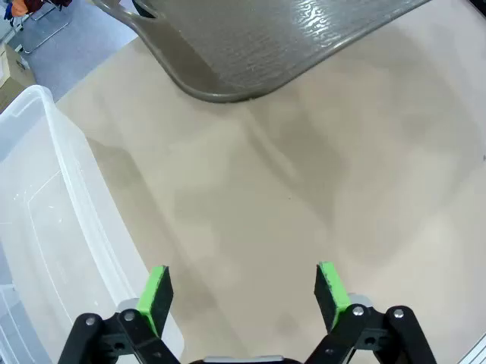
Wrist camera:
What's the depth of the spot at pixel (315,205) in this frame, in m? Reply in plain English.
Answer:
The spot at pixel (315,205) appears at a camera distance of 0.257m.
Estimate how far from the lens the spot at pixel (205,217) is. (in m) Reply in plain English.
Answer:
The distance from the camera to the spot at pixel (205,217) is 0.267m.
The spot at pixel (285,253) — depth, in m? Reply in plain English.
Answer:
The spot at pixel (285,253) lies at roughly 0.252m from the camera.
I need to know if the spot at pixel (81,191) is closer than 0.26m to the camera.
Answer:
Yep.
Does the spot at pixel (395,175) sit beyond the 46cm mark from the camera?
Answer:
Nope.
